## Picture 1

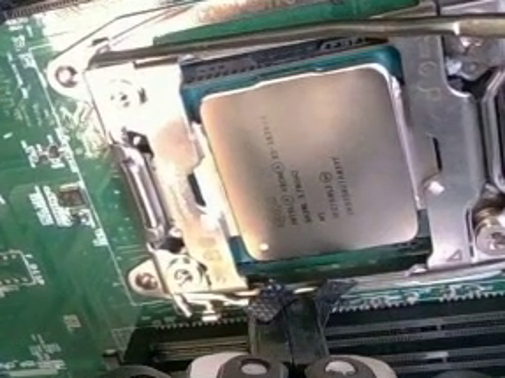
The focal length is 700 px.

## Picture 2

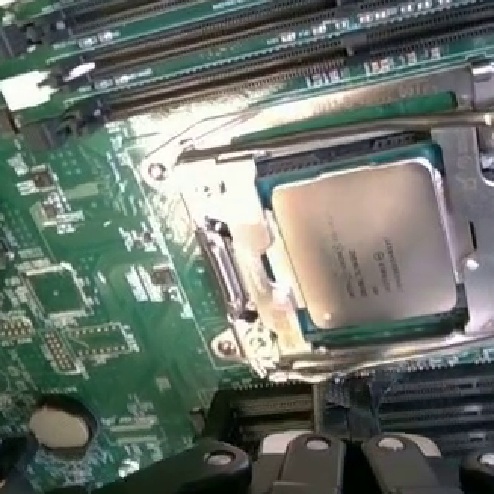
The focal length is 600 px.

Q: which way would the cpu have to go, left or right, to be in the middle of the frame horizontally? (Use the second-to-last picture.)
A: Left.
